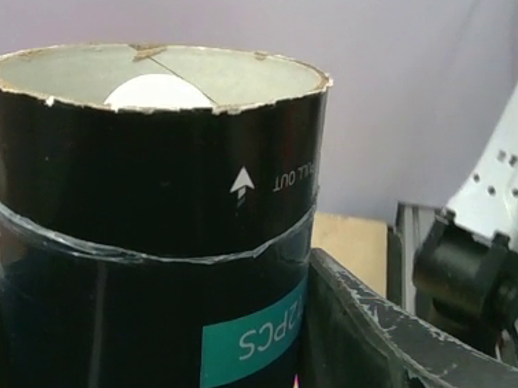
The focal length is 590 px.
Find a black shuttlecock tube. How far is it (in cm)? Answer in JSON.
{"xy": [156, 198], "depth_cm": 9.3}
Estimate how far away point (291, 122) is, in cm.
9.9
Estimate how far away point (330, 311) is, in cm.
11.9
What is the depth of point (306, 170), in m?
0.108
